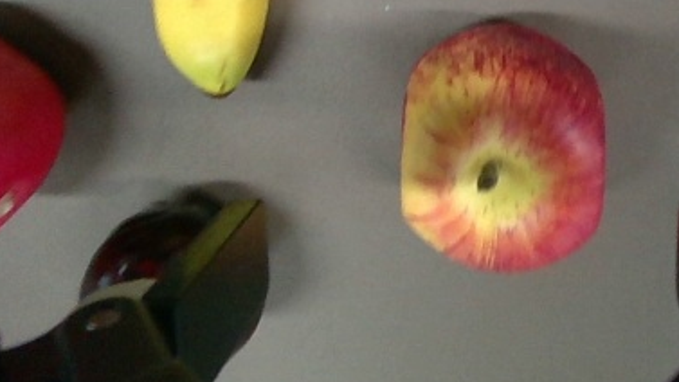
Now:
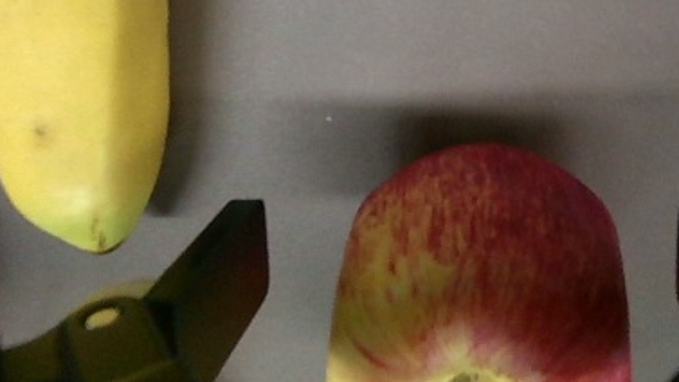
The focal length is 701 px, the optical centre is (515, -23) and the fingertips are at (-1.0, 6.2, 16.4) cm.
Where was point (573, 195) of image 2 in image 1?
[568, 55]
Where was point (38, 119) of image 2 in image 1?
out of view
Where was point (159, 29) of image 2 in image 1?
out of view
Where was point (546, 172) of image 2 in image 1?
[550, 41]
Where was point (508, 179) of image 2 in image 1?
[525, 40]
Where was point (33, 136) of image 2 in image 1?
out of view
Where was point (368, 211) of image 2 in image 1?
[425, 60]
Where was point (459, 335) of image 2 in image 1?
[495, 123]
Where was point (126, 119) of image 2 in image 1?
out of view
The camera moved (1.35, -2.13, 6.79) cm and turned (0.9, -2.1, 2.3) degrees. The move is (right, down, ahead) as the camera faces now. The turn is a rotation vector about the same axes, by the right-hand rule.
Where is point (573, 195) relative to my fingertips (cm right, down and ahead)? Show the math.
In image 1: (568, 55)
Lens distortion: small
With the camera's turn undone = (568, 55) rotated by (-0.9, 2.1, -2.3) degrees = (597, 64)
Parallax in y = 64 - 195 = -131 px
Pixels from centre = 64 - (-23) = 87 px
Depth = (focal length * move down - pixels from centre * move ahead) / parallax = (701 * (-2.13) - 87 * 6.79) / (-131) = (-1493.13 - 590.73) / (-131) = -2083.86 / (-131) = 15.9 cm
Right of the camera = (x - centre x) * depth / focal length = (573 - 515) * 15.9 / 701 = 1.3 cm
Down from the camera = (y - centre y) * depth / focal length = (195 - (-23)) * 15.9 / 701 = 4.9 cm
Offset = (right, down, depth) - fingertips = (1.3, 4.9, 15.9) - (-1.0, 6.2, 16.4) = (2.3, -1.3, -0.5) cm
Between the fingers? maybe
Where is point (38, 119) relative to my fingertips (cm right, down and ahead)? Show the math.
In image 1: out of view, so can't triangulate
Estimated depth ≈ 15.2 cm
Right of the camera ≈ -10.5 cm
Down from the camera ≈ 3.1 cm
Offset = (right, down, depth) - fingertips = (-10.5, 3.1, 15.2) - (-1.0, 6.2, 16.4) = (-9.5, -3.1, -1.2) cm
Between the fingers? no
